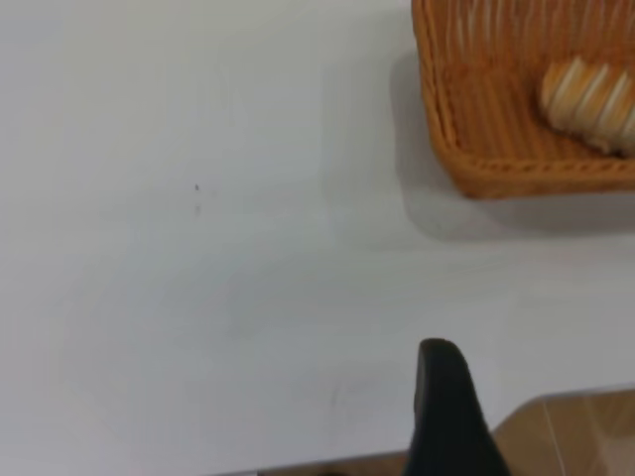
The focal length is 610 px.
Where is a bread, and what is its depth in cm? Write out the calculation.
Position in the image: (590, 95)
Endpoints: (583, 140), (600, 63)
Apparent span = √((600 - 583)² + (140 - 63)²) = 79 px
Actual span ≈ 6.1 cm
Distance from the camera = focal length × actual span / apparent span = 610 × 6.1 / 79 = 47.1 cm
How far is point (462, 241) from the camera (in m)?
0.49
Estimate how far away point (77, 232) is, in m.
0.50
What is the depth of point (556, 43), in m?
0.55
